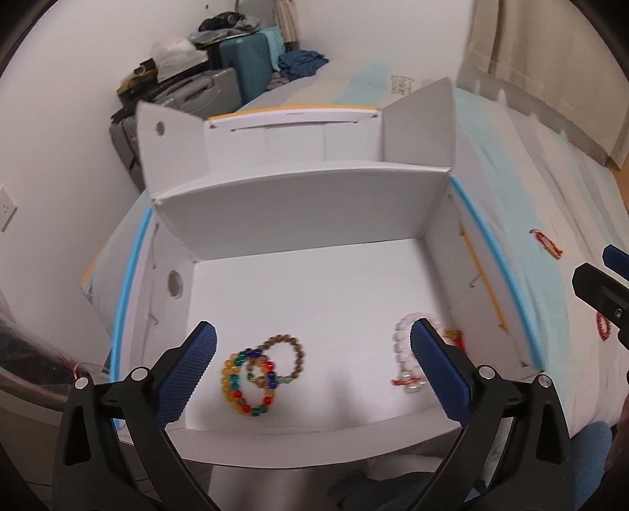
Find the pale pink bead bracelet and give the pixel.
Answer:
(402, 345)

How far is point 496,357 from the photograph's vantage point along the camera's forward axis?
6.73 inches

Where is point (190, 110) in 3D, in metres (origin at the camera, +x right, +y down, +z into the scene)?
(-0.371, -0.447, 0.561)

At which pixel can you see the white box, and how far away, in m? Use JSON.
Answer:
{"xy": [314, 220], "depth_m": 0.278}

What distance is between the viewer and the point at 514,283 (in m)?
0.15

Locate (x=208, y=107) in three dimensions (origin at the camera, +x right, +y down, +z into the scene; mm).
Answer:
(-343, -494, 626)

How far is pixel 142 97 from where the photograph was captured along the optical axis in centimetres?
46.2

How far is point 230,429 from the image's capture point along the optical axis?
0.20 m

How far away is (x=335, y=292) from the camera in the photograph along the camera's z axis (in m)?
0.29

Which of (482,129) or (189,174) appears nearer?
(189,174)

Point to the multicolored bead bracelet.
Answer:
(248, 383)

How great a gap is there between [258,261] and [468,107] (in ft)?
3.40

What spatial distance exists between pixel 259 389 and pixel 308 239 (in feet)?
0.62

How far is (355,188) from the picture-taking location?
24.6cm

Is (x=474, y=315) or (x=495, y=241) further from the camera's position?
(x=474, y=315)

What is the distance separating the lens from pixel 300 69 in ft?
2.77

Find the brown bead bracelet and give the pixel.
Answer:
(284, 361)

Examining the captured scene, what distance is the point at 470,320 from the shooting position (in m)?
0.22

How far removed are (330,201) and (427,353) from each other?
19.7 cm

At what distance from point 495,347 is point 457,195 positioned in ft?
0.54

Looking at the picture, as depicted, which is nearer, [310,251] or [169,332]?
[169,332]
